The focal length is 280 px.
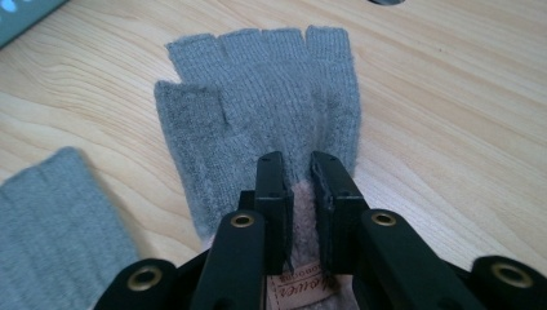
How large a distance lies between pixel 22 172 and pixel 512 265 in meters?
0.238

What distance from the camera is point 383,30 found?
24.2cm

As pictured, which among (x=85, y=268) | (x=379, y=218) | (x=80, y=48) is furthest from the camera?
(x=80, y=48)

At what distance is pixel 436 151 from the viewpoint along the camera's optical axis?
191mm

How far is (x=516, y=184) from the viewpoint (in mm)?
180

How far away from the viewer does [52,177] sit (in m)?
0.174

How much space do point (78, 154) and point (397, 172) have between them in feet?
0.688

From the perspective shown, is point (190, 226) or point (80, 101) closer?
point (190, 226)

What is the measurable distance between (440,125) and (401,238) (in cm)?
17.0

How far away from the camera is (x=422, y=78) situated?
21.8cm

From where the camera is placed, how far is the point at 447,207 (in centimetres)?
17.4

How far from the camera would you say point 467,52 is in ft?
0.756

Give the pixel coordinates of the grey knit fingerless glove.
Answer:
(271, 102)

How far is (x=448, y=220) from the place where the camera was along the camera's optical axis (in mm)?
170

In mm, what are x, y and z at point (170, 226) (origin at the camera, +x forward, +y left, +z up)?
(168, 61, -43)

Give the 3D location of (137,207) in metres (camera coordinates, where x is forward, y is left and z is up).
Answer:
(0.173, 0.084, -0.033)

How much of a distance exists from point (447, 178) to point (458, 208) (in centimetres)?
2.0

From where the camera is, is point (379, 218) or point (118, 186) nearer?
point (379, 218)
